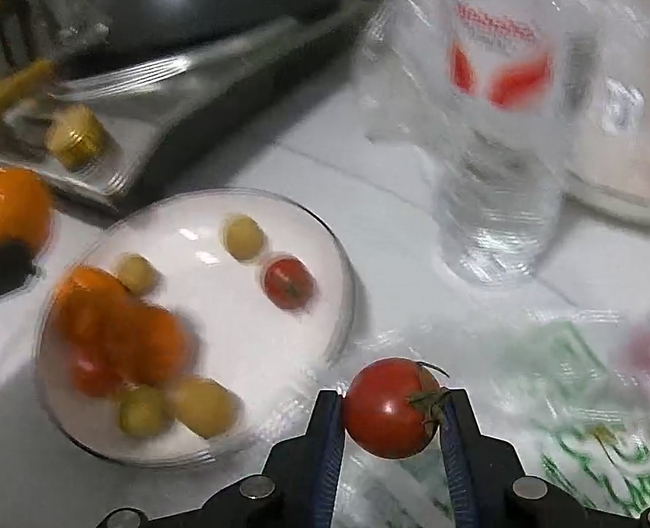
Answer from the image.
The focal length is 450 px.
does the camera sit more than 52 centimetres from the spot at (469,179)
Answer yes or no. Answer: no
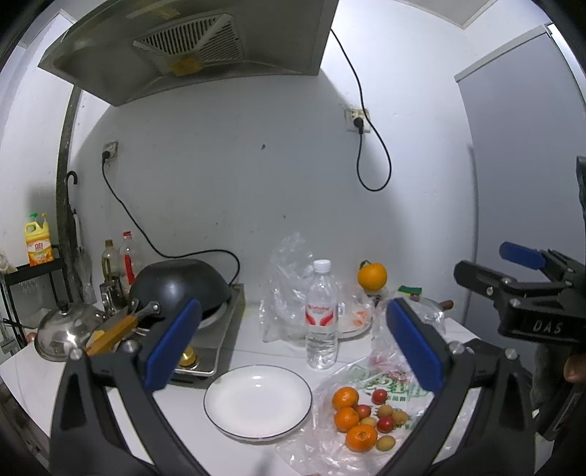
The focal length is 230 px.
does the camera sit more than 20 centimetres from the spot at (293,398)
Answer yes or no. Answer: yes
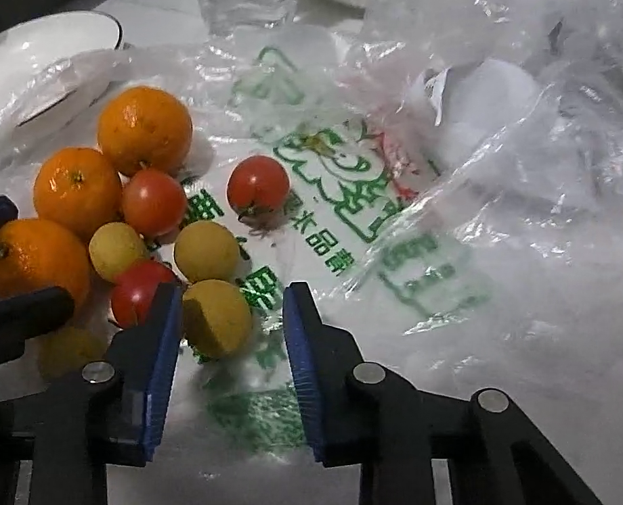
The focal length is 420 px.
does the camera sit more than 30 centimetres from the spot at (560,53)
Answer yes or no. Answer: no
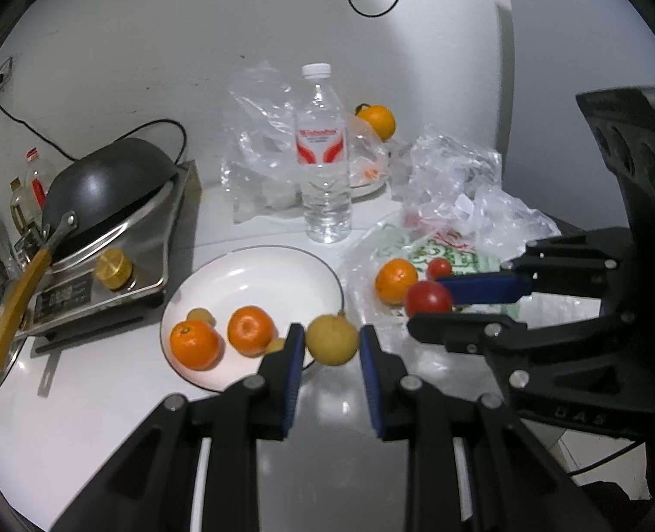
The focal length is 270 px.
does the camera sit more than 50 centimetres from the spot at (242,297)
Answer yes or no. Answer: no
